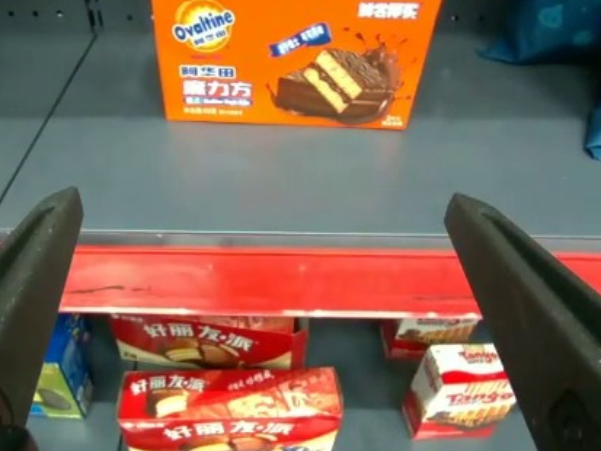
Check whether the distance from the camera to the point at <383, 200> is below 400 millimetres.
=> Yes.
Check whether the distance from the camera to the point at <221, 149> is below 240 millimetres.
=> No.
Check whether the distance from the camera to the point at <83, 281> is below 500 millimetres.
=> Yes.
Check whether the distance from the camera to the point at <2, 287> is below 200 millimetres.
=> Yes.
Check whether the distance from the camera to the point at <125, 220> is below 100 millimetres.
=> No.
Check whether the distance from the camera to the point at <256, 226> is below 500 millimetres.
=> Yes.
